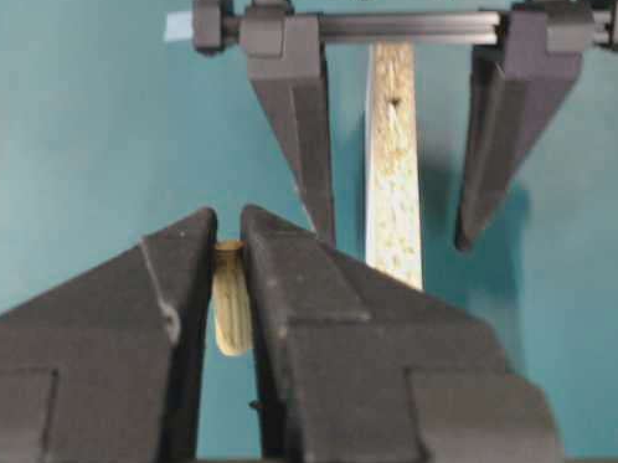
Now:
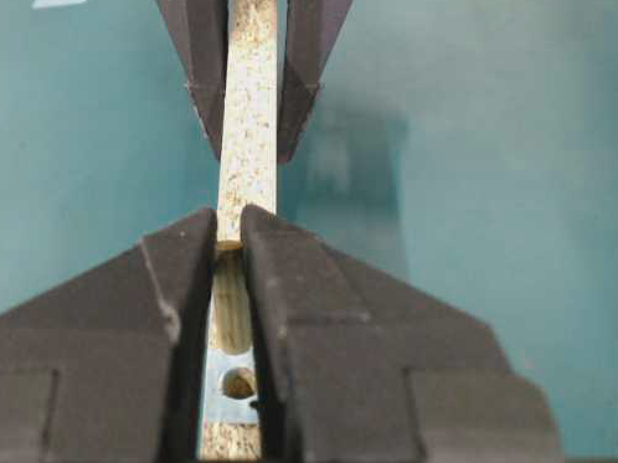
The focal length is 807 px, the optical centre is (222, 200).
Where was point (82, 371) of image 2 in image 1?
on the gripper
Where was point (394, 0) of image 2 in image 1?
hidden
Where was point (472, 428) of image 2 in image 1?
on the gripper
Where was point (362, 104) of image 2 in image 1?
hidden
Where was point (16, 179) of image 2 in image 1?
hidden
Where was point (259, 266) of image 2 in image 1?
on the gripper
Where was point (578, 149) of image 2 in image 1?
out of view
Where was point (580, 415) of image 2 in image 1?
out of view
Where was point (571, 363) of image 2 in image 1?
out of view
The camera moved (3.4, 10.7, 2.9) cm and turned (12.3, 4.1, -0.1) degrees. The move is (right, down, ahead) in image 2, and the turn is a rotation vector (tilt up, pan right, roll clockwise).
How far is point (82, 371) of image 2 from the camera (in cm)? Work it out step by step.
In image 1: it moves with the camera, so can't triangulate
Estimated depth ≈ 8.2 cm
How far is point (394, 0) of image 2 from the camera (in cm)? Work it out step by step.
In image 1: hidden, so can't triangulate
Estimated depth ≈ 40.3 cm
